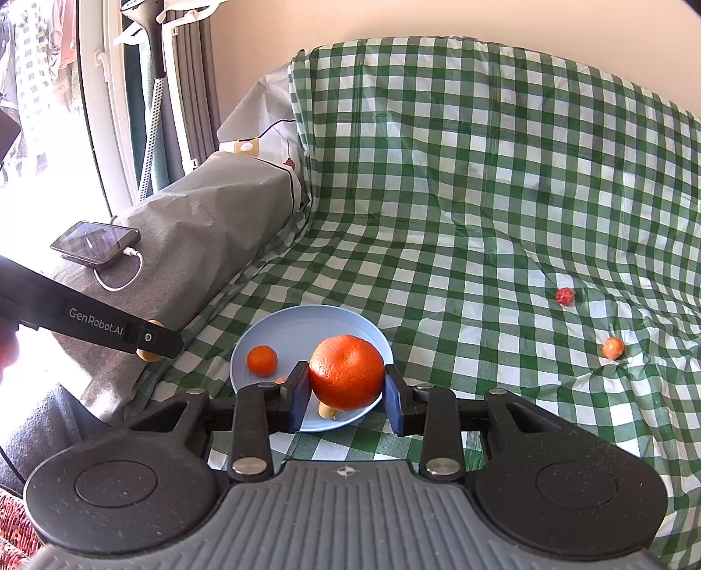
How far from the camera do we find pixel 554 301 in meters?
0.481

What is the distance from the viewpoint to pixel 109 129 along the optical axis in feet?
2.559

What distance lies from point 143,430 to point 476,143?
67.7 centimetres

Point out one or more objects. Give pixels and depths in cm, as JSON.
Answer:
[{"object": "orange", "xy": [345, 372], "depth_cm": 12.3}]

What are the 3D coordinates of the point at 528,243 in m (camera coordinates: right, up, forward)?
(0.347, 0.099, 0.560)

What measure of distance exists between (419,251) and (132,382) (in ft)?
1.648

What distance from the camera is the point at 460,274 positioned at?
1.770 ft

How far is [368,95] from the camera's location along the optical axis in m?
0.602

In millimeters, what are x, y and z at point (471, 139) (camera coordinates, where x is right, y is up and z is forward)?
(244, 308, 570)

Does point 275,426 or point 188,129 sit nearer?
point 275,426

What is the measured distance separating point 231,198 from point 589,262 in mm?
672

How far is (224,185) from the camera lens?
0.484 meters

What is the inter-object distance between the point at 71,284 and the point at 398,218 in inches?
22.50

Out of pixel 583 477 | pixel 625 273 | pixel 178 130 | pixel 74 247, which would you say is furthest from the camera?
pixel 178 130

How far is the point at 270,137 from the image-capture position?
0.679 meters

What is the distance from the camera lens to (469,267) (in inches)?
21.82

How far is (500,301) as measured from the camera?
48.5 cm

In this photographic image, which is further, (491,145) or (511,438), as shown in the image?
(491,145)
